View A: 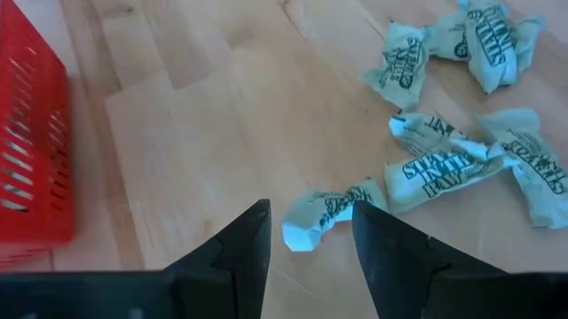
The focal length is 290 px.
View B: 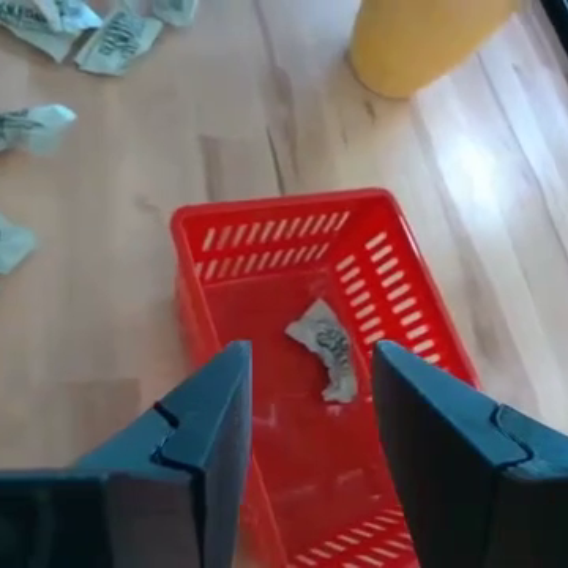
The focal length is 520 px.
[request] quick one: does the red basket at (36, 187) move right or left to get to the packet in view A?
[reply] Right
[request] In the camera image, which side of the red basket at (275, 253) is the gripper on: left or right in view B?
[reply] Right
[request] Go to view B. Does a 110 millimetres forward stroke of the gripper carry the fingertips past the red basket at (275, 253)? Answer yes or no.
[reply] No
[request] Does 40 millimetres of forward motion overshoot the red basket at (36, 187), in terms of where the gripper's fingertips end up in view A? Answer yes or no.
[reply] Yes
